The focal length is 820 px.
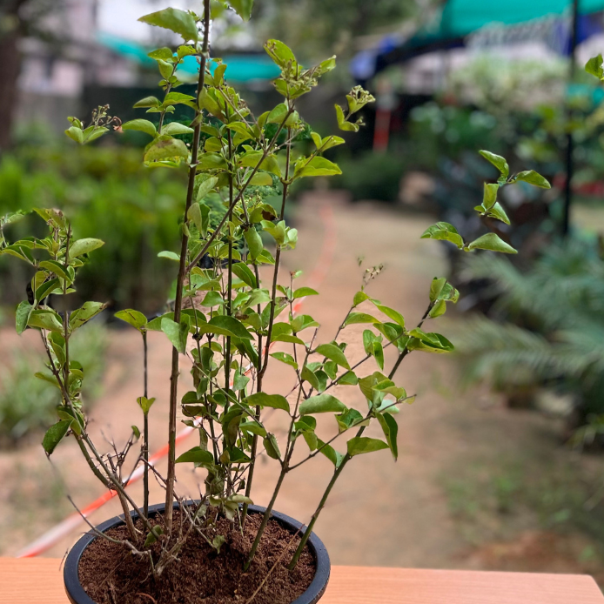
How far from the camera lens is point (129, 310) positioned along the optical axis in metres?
0.78

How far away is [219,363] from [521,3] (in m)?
5.29

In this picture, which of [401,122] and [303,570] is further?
[401,122]

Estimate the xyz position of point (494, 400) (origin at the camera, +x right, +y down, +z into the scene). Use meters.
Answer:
(0.90, 0.46, 3.93)

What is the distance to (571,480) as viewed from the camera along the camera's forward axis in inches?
126

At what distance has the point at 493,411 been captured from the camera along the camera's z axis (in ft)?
12.6

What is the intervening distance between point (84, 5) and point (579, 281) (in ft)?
18.2

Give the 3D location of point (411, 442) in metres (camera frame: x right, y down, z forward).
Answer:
(0.45, 0.58, 3.44)

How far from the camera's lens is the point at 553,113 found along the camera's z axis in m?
3.03

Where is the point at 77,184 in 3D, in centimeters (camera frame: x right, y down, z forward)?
(-155, -81, 556)

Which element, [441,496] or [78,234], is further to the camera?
[78,234]

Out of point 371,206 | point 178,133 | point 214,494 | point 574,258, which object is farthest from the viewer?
point 371,206

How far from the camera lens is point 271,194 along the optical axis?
0.84 m

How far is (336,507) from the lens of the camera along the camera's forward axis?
9.46ft

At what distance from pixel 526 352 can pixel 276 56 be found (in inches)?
107

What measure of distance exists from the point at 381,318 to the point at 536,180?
3189 millimetres

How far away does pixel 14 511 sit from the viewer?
8.54ft

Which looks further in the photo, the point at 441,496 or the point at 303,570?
the point at 441,496

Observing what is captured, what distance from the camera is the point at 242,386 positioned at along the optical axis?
75cm

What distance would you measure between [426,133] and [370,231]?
3.01 metres

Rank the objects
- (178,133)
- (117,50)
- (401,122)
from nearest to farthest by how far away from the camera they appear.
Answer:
(178,133) < (401,122) < (117,50)

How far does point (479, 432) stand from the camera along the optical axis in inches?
141

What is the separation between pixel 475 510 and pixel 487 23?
443 cm
